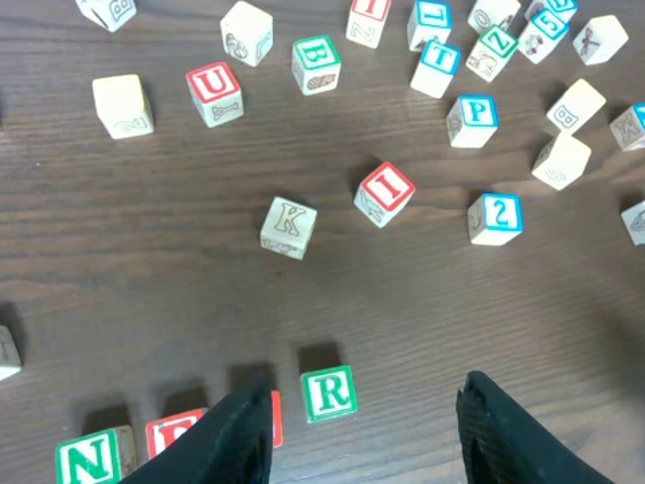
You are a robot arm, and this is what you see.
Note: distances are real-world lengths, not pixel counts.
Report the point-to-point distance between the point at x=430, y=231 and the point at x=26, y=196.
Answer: approximately 28.6 cm
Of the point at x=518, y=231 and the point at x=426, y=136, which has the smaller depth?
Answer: the point at x=518, y=231
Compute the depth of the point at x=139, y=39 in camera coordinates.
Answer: approximately 36.4 cm
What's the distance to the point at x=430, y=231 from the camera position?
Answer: approximately 33.3 cm
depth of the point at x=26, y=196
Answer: approximately 31.4 cm
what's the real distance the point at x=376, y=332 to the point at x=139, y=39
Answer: approximately 29.9 cm
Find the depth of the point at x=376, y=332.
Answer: approximately 30.5 cm
